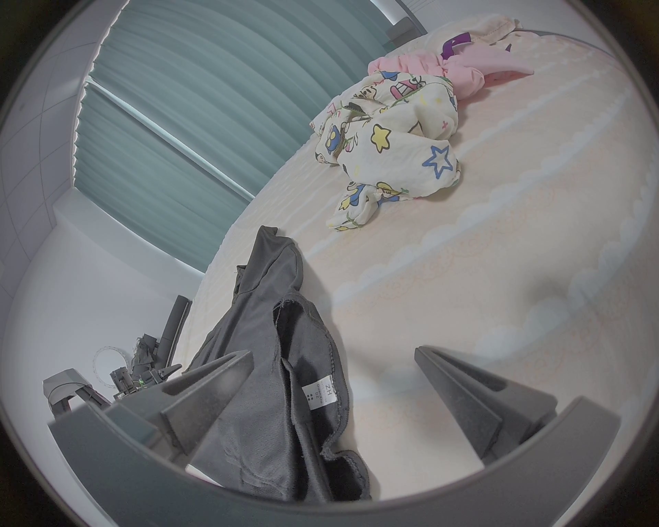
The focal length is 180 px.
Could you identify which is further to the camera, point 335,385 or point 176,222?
point 176,222

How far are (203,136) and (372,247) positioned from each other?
5.686ft

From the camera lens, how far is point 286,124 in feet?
3.635

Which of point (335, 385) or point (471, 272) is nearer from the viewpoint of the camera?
point (471, 272)

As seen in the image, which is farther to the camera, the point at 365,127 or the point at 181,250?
the point at 181,250

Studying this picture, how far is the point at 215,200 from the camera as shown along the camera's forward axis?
5.000ft

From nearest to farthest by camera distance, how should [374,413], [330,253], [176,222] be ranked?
[374,413] < [330,253] < [176,222]

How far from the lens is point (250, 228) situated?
2.064ft

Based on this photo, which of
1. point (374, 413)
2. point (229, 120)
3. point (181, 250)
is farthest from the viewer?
point (181, 250)

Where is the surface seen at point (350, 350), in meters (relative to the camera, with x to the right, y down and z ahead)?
(0.016, 0.063, 0.120)

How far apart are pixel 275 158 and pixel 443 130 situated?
149.8cm

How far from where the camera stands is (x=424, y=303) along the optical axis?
101 millimetres

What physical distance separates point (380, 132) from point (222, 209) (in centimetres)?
192.4

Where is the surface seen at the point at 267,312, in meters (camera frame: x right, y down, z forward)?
(-0.081, 0.064, 0.221)

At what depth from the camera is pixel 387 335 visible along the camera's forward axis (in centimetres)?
10.8

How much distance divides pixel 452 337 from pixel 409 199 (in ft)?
0.394

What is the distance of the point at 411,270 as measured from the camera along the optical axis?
0.118 meters

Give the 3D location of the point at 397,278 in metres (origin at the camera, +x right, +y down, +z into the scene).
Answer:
(0.049, 0.011, 0.123)

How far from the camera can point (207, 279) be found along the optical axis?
91.9 centimetres

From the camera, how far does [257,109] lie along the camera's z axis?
99.4cm

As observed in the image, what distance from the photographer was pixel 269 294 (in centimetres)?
23.5

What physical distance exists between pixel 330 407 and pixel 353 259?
0.121m

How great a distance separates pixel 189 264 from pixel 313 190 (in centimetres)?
270.3
